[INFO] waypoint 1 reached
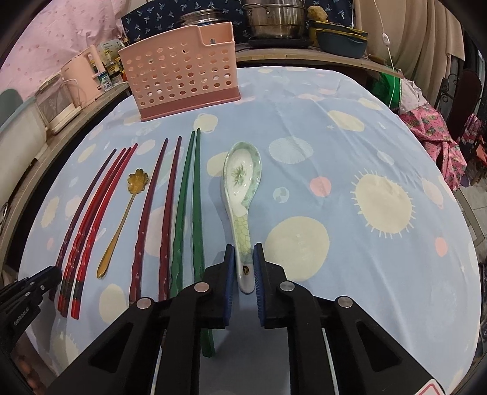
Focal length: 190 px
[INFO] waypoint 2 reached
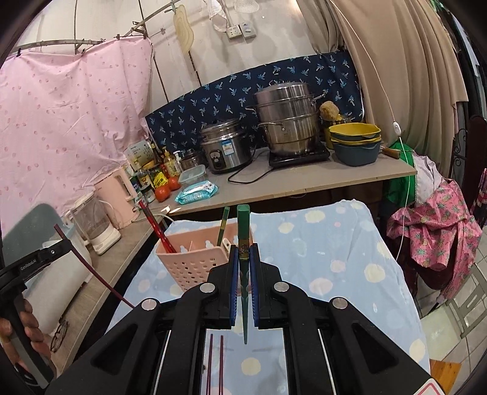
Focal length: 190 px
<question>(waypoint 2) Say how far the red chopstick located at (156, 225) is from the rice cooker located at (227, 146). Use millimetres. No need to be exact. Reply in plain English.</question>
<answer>It comes to 654 mm.</answer>
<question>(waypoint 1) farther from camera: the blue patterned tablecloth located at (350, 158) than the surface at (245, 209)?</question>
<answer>Yes.</answer>
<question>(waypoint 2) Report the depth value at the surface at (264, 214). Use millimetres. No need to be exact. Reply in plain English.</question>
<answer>Somewhere near 614 mm.</answer>
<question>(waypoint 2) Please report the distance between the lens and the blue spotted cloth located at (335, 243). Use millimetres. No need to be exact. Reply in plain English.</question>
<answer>Approximately 416 mm.</answer>
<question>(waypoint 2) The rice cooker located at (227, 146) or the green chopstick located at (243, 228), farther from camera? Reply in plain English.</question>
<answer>The rice cooker is more distant.</answer>
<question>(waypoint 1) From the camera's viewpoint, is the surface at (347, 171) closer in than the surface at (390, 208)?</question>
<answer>No.</answer>
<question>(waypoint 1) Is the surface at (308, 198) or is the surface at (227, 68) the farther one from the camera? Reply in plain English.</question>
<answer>The farther one is the surface at (227, 68).</answer>
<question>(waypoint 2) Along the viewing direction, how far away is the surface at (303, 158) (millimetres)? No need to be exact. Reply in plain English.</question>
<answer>Roughly 788 mm.</answer>
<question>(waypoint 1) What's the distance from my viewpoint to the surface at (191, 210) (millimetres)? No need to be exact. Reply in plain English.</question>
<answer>I'd estimate 155 mm.</answer>
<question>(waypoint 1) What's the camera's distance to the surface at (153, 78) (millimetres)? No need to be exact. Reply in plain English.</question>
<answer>Its depth is about 225 mm.</answer>
